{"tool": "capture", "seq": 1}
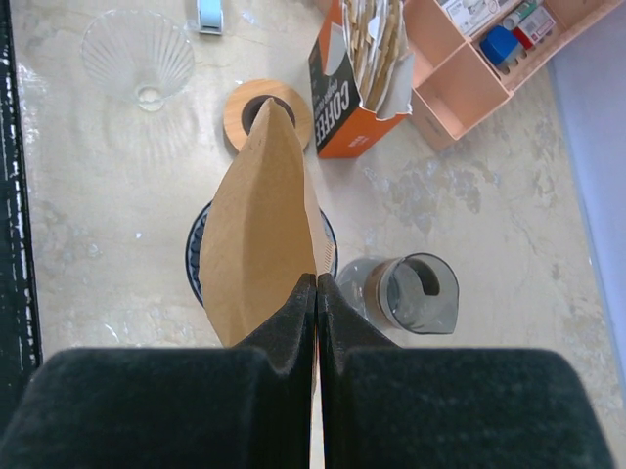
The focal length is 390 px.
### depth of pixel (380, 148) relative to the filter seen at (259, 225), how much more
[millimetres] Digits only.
344

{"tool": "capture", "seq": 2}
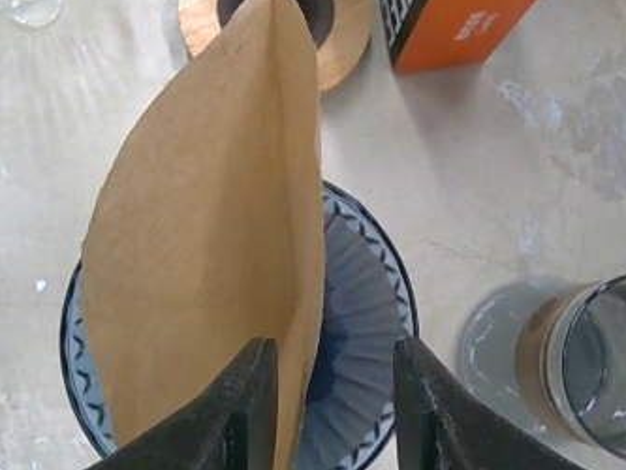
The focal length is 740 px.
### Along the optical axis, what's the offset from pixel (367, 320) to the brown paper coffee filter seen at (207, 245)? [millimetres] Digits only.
-55

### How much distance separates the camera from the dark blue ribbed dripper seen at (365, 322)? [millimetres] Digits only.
200

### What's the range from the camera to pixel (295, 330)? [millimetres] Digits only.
146

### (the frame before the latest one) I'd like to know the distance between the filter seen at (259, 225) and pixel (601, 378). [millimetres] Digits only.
612

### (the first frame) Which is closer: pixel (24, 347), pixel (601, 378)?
pixel (24, 347)

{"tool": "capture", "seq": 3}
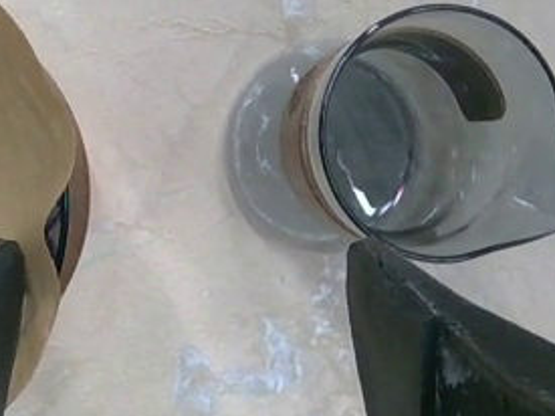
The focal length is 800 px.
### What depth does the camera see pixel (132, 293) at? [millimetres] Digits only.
338

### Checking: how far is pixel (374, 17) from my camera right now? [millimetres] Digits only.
354

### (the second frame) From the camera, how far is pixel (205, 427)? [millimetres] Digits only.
96

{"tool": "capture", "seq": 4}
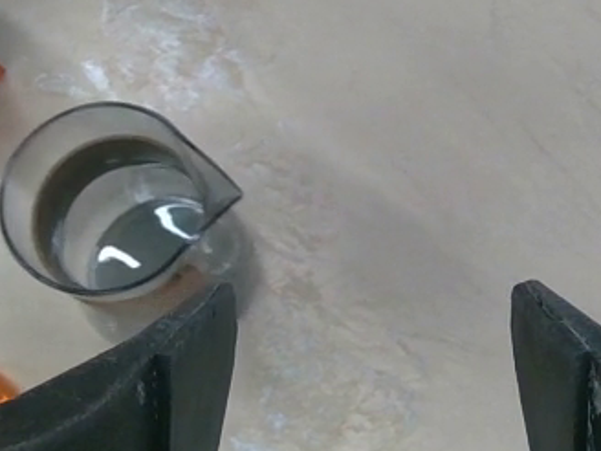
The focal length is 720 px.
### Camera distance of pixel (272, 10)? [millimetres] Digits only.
430

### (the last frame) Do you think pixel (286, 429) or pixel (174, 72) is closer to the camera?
pixel (286, 429)

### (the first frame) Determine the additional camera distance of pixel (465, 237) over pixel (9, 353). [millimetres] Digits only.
155

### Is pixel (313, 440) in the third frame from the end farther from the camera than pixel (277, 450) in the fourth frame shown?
No

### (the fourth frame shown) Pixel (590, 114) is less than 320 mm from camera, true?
No

